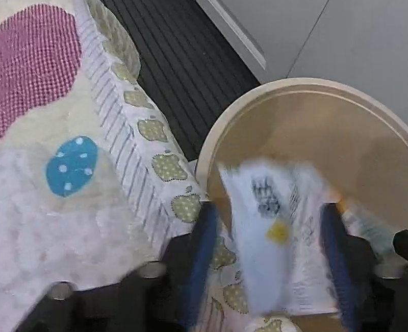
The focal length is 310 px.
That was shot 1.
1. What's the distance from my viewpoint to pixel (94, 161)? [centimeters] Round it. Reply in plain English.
Somewhere near 16 centimetres.
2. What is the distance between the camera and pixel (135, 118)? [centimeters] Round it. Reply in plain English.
Depth: 18 centimetres.
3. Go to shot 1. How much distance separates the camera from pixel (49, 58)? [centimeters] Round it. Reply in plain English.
Estimated at 19 centimetres.
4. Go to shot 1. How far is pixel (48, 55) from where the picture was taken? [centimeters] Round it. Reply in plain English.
19 centimetres or so.
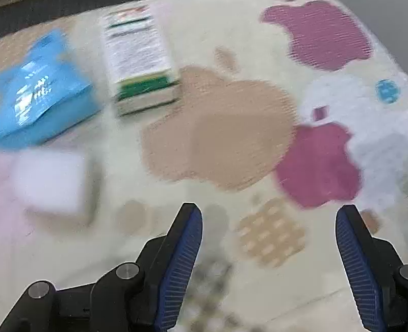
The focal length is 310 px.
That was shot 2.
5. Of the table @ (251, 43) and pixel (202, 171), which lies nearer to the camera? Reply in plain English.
Pixel (202, 171), I think.
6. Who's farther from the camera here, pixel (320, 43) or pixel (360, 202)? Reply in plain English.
Pixel (320, 43) lies farther out.
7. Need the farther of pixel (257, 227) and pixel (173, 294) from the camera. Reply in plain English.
The more distant is pixel (257, 227).
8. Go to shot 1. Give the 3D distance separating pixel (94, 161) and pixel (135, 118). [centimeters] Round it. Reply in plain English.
That's roughly 4 centimetres.
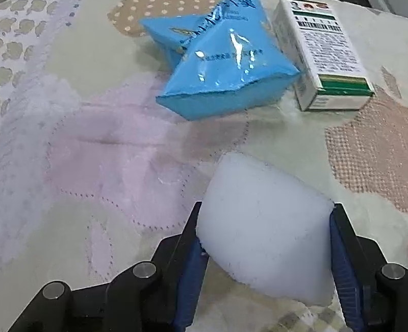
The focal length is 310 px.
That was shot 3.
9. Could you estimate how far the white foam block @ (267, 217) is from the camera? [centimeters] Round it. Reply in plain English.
Close to 10 centimetres.
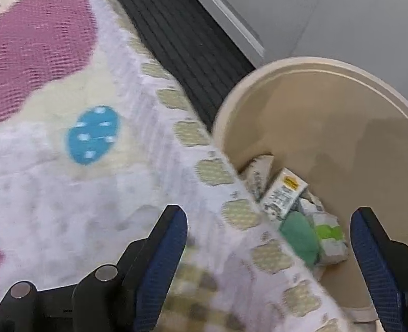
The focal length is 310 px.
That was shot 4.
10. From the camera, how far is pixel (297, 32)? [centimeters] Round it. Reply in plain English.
Around 61 centimetres.
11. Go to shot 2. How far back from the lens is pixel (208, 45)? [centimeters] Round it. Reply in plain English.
The depth is 28 centimetres.
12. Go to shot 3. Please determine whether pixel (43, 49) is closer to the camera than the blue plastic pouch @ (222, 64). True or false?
False
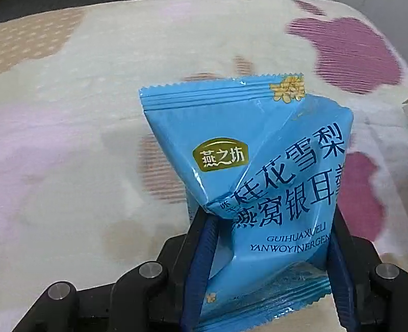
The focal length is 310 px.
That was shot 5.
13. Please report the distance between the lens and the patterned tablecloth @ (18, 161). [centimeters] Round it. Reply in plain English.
Maybe 19 centimetres.
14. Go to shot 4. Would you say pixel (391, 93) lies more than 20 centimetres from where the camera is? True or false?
True
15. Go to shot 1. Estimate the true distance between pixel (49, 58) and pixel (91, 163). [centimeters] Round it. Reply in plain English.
Around 9 centimetres, point to point.
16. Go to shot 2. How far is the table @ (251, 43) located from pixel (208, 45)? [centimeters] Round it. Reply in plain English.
The distance is about 4 centimetres.
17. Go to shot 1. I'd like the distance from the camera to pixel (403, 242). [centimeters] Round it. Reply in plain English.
Around 18 centimetres.
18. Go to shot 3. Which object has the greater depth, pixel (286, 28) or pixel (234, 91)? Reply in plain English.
Pixel (286, 28) is the farther one.
